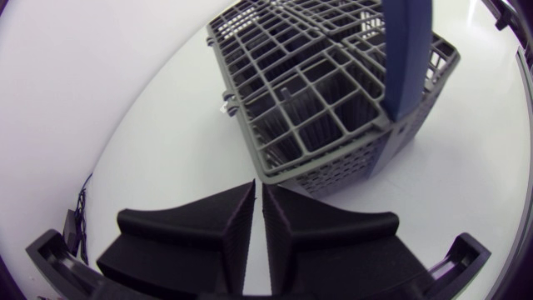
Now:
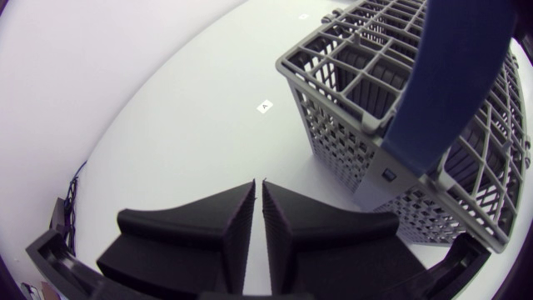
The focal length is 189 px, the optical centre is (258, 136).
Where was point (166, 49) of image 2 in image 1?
[151, 67]
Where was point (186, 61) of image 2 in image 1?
[169, 76]
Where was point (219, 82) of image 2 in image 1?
[193, 92]
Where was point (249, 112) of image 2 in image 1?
[214, 113]
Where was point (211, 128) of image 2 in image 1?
[188, 130]
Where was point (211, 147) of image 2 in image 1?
[187, 144]
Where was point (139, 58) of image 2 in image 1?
[129, 77]
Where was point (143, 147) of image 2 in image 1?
[139, 152]
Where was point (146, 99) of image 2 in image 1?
[138, 112]
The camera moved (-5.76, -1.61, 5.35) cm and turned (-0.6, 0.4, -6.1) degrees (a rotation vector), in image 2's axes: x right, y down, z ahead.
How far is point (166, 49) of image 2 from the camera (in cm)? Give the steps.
Same point in image 1: (151, 67)
Lens distortion: too large to triangulate
Depth by eye ≈ 43.5 cm
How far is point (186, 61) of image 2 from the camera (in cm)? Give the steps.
Same point in image 1: (169, 76)
Lens distortion: too large to triangulate
Depth by eye ≈ 39.2 cm
